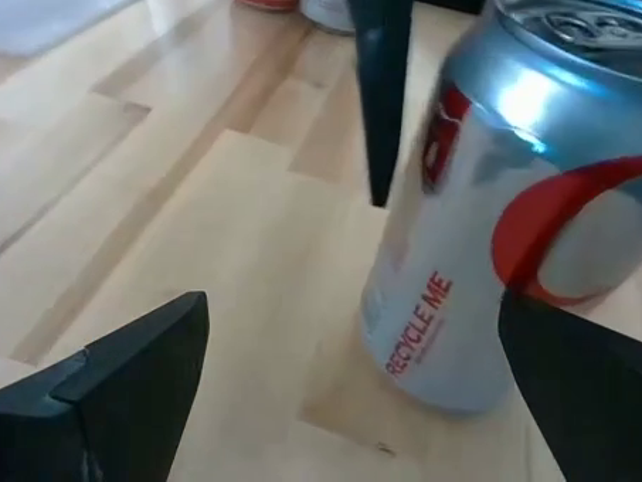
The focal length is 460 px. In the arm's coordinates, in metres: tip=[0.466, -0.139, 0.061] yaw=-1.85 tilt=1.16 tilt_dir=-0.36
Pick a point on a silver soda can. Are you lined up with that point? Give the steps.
Silver soda can: pixel (580, 142)
Where the gripper would land if lowered vertically: (311, 423)
Gap right in the picture ≈ 0.032 m
Gap up in the picture ≈ 0.007 m
Picture right, in the arm's axes = (cos(yaw), sin(yaw)) = (cos(-1.85), sin(-1.85)) = (-0.276, -0.961)
Picture up, in the arm's axes = (-sin(yaw), cos(yaw)) = (0.961, -0.276)
Move = gap right · picture right + gap up · picture up = 0.032 · (-0.276, -0.961) + 0.007 · (0.961, -0.276) = (-0.002, -0.033) m
Target = tip + move = (0.466, -0.139) + (-0.002, -0.033) = (0.464, -0.172) m
Length of the move = √((-0.002)² + (-0.033)²) = 0.033 m
Lined up (within 0.02 m)? 0.033 ≥ 0.02, so no
